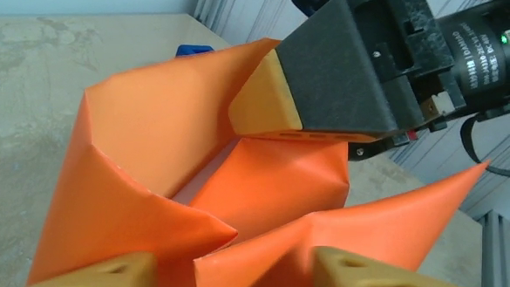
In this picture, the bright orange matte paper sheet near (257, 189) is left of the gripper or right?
right

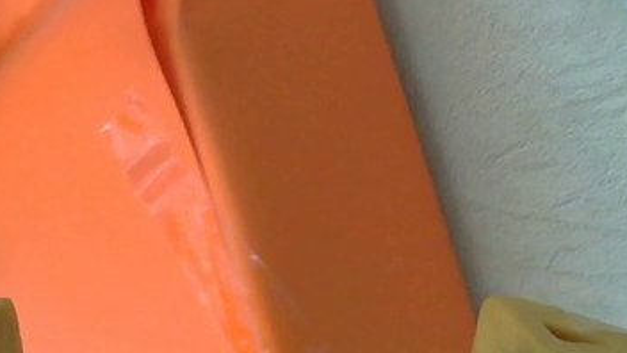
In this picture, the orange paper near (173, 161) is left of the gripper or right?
left

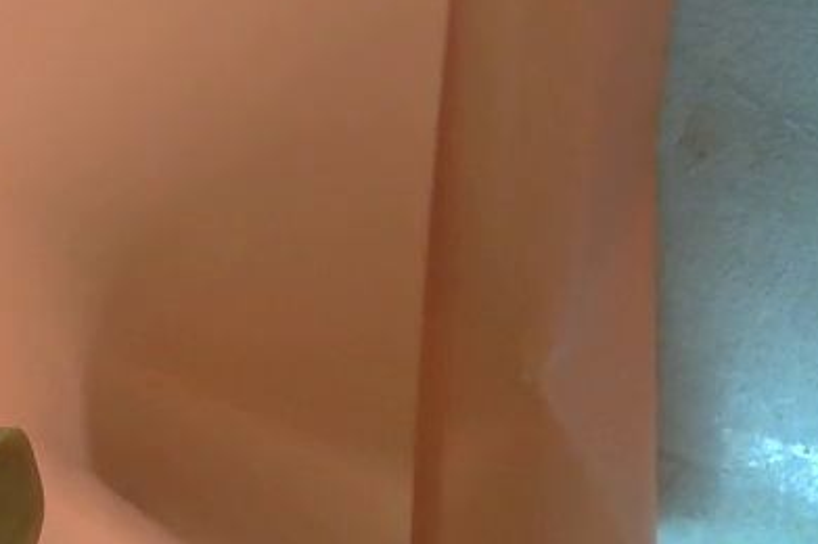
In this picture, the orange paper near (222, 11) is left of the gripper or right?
left

